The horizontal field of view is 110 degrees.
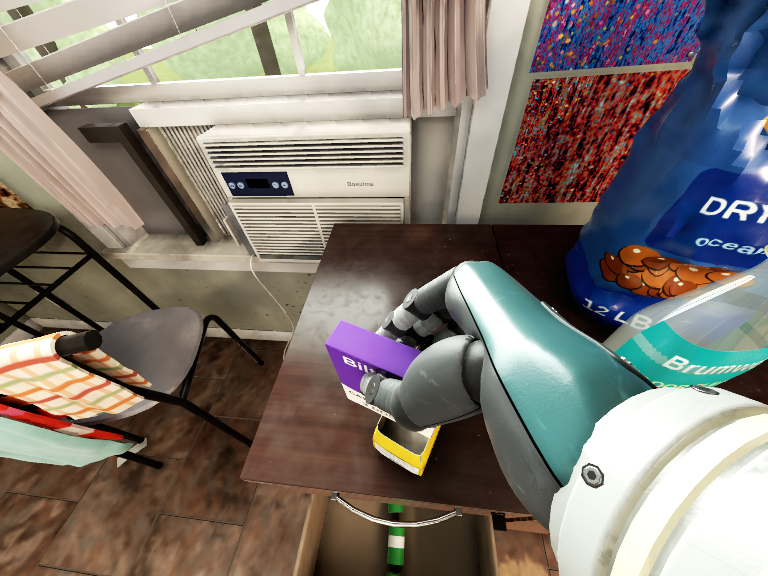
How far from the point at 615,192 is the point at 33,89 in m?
1.276

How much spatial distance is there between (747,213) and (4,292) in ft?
7.670

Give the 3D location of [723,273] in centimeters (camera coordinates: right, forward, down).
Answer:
(39.9, 31.8, -1.7)

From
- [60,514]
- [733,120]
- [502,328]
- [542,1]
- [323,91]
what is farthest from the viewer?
[60,514]

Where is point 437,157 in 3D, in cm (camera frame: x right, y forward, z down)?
(13.3, 67.1, -32.4)

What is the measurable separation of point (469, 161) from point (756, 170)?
0.414 metres

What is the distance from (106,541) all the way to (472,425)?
1.282m

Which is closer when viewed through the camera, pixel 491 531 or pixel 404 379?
pixel 404 379

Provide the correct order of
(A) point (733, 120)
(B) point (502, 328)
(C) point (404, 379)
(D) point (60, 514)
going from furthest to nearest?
(D) point (60, 514) > (A) point (733, 120) > (C) point (404, 379) > (B) point (502, 328)

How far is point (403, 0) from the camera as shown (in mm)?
390

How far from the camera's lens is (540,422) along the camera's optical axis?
0.065 m

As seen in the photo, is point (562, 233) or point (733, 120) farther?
point (562, 233)

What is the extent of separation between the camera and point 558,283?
50.0 centimetres

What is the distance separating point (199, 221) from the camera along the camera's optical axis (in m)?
0.850

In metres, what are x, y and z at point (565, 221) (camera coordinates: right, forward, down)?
(0.467, 0.695, -0.171)

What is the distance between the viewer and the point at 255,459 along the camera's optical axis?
0.341m

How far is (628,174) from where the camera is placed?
0.355 metres

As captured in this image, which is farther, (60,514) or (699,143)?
(60,514)

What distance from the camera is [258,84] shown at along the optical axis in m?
0.613

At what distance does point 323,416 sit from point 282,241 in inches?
21.21

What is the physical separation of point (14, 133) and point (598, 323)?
120.5 centimetres

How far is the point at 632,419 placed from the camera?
0.053 meters

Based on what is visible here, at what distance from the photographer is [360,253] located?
1.937 feet
